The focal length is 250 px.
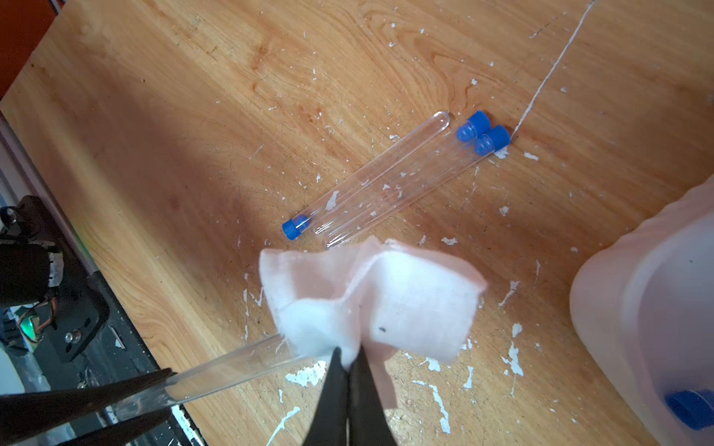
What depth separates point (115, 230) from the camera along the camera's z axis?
0.283 meters

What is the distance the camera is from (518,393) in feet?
0.573

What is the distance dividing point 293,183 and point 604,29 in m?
0.269

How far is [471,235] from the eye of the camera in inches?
7.62

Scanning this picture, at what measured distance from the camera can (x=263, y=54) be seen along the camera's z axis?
0.854ft

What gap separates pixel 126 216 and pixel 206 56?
0.189 metres

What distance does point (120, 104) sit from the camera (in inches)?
12.01

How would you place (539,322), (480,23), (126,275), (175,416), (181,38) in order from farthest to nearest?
(181,38)
(126,275)
(175,416)
(480,23)
(539,322)

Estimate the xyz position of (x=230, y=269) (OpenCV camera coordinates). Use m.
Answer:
(-0.115, 0.047, 0.242)

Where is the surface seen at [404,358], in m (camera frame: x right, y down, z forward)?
(0.043, 0.103, 0.195)

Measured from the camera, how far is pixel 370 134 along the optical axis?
22.2cm

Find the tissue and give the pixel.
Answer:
[417, 304]

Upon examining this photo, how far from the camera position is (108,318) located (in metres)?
0.274

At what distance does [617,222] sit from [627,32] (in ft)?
0.431

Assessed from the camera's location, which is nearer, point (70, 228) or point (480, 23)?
point (480, 23)

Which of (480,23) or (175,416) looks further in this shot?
(175,416)

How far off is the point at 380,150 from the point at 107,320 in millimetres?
338

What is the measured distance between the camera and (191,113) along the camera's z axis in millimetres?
275
